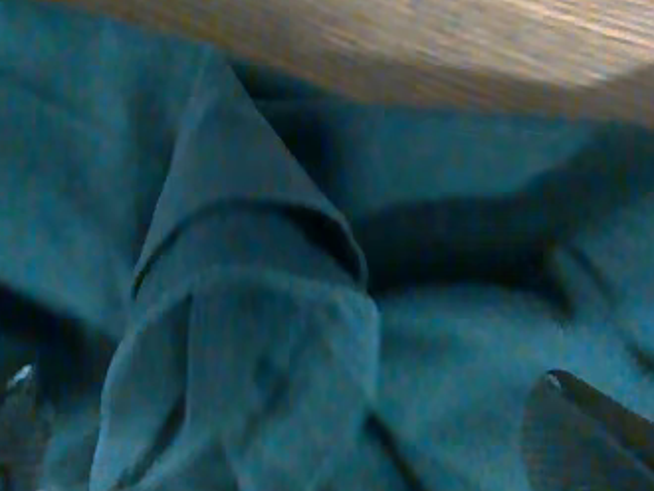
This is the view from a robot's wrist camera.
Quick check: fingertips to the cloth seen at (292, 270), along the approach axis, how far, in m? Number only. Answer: 0.032
